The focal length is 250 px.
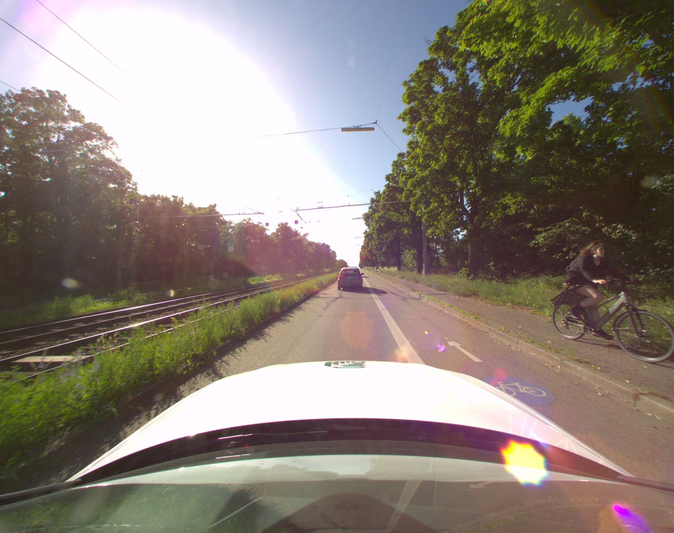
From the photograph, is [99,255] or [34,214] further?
[99,255]

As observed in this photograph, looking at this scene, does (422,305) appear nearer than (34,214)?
Yes

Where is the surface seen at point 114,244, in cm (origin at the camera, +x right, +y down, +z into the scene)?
(-2602, -232, 2890)

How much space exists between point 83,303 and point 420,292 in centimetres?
1494

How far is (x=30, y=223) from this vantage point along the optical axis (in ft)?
62.1

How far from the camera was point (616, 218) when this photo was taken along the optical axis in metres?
9.31

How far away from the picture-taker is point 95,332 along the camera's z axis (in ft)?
23.0

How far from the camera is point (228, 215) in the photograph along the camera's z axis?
2463cm

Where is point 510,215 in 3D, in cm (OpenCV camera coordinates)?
(1199, -345, 1790)

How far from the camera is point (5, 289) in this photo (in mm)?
18188

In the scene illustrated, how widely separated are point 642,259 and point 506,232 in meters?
7.99

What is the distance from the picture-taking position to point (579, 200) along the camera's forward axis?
1155 centimetres

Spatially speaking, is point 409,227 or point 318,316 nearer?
point 318,316

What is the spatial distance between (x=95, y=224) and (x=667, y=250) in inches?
1374

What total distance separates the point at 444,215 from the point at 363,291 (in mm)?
7151

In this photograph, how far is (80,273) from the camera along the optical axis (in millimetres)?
22971

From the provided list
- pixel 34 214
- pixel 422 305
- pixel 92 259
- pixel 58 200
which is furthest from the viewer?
pixel 92 259

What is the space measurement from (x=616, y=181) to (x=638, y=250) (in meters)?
3.27

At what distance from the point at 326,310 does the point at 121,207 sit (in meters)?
25.0

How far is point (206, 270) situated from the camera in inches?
1671

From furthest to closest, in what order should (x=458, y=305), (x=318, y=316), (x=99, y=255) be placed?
(x=99, y=255) > (x=458, y=305) > (x=318, y=316)

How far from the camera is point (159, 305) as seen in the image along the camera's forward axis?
38.9 feet

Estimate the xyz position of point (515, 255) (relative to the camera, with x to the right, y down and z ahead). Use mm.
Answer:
(11307, -594, 16387)
